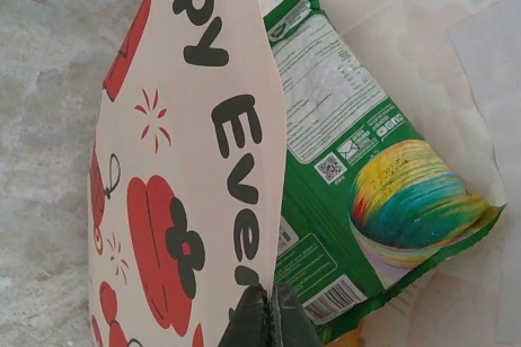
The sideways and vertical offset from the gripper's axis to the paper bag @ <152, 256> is 4.1 cm left and 3.1 cm down.
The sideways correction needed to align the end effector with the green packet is 5.2 cm right.
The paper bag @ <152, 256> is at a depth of 15.8 cm.
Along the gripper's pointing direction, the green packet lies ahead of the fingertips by 10.3 cm.
